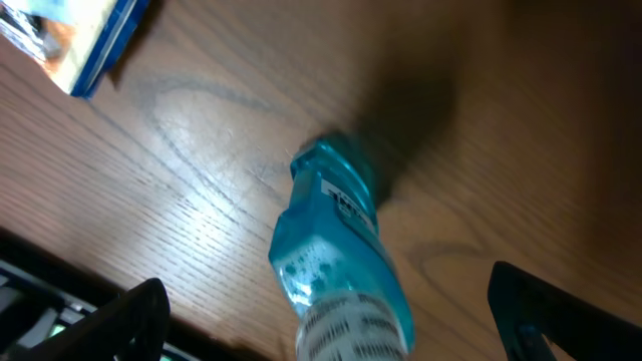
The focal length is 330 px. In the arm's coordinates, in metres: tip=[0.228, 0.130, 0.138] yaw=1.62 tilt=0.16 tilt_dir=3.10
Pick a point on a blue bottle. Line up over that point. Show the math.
Blue bottle: at (331, 262)
Going straight down, the gripper lands at: (317, 273)
Offset right in the picture ≈ 0.005 m
Offset up in the picture ≈ 0.003 m
Picture right, in the arm's axes = (cos(yaw), sin(yaw)) = (cos(1.62), sin(1.62)) = (-0.049, 0.999)
Picture up, in the arm's axes = (-sin(yaw), cos(yaw)) = (-0.999, -0.049)
Move = offset right · picture right + offset up · picture up = 0.005 · (-0.049, 0.999) + 0.003 · (-0.999, -0.049) = (-0.003, 0.005) m
Goal = tip + move = (0.228, 0.130) + (-0.003, 0.005) = (0.225, 0.135) m
Distance to move = √((-0.003)² + 0.005²) = 0.006 m
Already lined up (within 0.02 m)? 0.006 < 0.02, so yes
